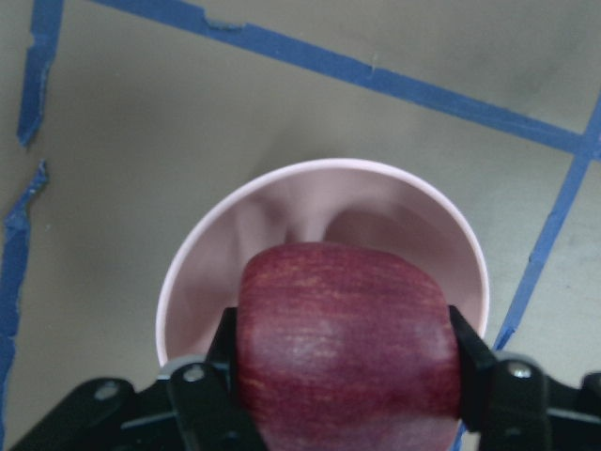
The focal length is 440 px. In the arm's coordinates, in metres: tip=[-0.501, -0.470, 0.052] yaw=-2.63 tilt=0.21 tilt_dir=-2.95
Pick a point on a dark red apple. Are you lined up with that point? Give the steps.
Dark red apple: at (349, 357)
Going straight down, the gripper lands at: (339, 330)
Offset right in the picture ≈ -0.006 m (measured parallel to the ground, though from here the point appears right of the landing spot)
Offset up in the picture ≈ 0.011 m (measured parallel to the ground, though from here the point appears below the landing spot)
Picture right, in the arm's axes = (cos(yaw), sin(yaw)) = (cos(-2.63), sin(-2.63)) = (-0.872, -0.490)
Picture up, in the arm's axes = (-sin(yaw), cos(yaw)) = (0.490, -0.872)
Move = offset right · picture right + offset up · picture up = -0.006 · (-0.872, -0.490) + 0.011 · (0.490, -0.872) = (0.011, -0.007) m
New position = tip + move = (-0.501, -0.470) + (0.011, -0.007) = (-0.490, -0.477) m
Distance to move = √(0.011² + (-0.007)²) = 0.013 m
Lined up (within 0.02 m)? 0.013 < 0.02, so yes
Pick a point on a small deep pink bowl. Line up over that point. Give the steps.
Small deep pink bowl: at (360, 202)
Going straight down, the gripper lands at: (339, 330)
Offset right in the picture ≈ 0.021 m
Offset up in the picture ≈ 0.036 m
Picture right, in the arm's axes = (cos(yaw), sin(yaw)) = (cos(-2.63), sin(-2.63)) = (-0.872, -0.490)
Picture up, in the arm's axes = (-sin(yaw), cos(yaw)) = (0.490, -0.872)
Move = offset right · picture right + offset up · picture up = 0.021 · (-0.872, -0.490) + 0.036 · (0.490, -0.872) = (-0.001, -0.042) m
New position = tip + move = (-0.501, -0.470) + (-0.001, -0.042) = (-0.502, -0.512) m
Distance to move = √((-0.001)² + (-0.042)²) = 0.042 m
Lined up already (within 0.02 m)? 0.042 ≥ 0.02, so no
